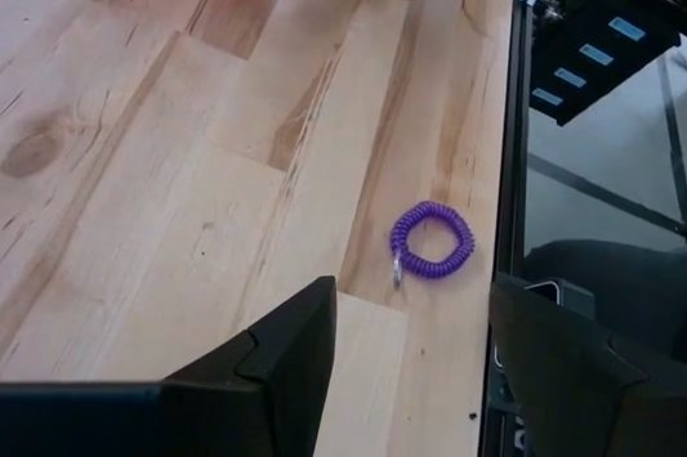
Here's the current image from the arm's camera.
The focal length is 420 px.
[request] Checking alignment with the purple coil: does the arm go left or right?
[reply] Right.
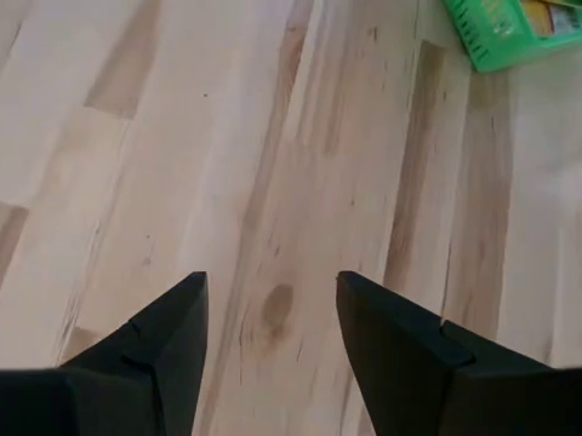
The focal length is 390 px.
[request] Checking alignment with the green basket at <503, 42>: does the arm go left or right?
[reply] Right.
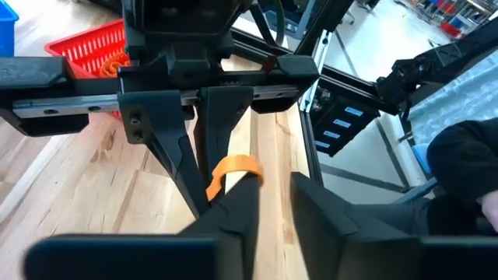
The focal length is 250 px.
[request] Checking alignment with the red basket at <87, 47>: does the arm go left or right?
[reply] Left.
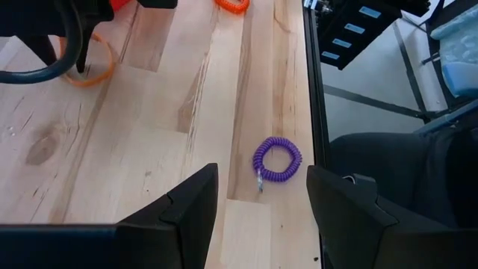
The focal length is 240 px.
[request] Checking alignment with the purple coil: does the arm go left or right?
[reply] Right.
